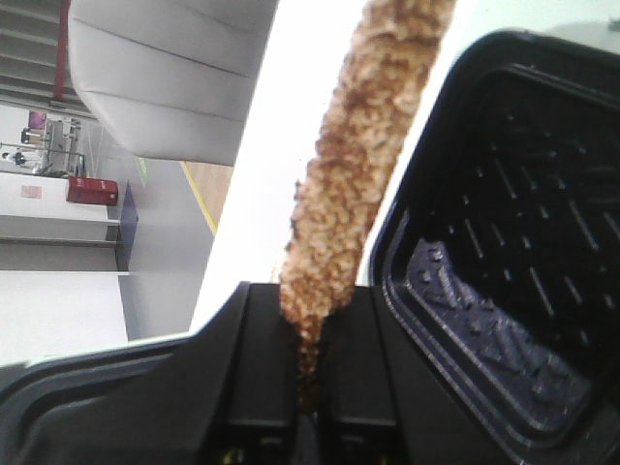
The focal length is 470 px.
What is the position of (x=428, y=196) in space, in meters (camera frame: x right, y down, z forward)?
(0.053, -0.007, 0.213)

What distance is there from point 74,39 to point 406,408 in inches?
48.23

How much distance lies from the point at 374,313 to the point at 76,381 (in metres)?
0.14

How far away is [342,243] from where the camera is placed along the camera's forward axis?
0.300ft

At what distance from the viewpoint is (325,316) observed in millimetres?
97

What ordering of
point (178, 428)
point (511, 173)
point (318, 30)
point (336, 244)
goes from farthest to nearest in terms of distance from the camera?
point (318, 30), point (511, 173), point (336, 244), point (178, 428)

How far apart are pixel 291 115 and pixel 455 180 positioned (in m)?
0.28

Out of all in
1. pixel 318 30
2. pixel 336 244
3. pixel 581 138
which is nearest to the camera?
pixel 336 244

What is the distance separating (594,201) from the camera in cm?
15.2

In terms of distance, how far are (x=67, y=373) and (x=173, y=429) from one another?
0.469 ft

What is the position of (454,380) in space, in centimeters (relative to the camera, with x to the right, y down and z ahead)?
(5.7, 6.7, 19.1)

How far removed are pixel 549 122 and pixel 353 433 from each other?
0.14 m

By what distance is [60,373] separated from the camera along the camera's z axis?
0.590ft

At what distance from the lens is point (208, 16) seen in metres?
1.11

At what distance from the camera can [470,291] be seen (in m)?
0.19

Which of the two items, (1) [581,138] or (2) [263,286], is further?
(1) [581,138]

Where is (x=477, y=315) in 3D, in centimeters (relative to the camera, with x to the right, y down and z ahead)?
(6.5, 4.1, 18.7)

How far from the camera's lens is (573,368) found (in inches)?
5.99

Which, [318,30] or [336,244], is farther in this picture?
[318,30]

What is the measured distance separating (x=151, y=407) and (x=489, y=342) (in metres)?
0.15

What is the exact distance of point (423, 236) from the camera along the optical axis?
216 millimetres

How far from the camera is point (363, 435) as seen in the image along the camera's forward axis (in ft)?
0.23

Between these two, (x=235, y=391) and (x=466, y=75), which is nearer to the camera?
(x=235, y=391)
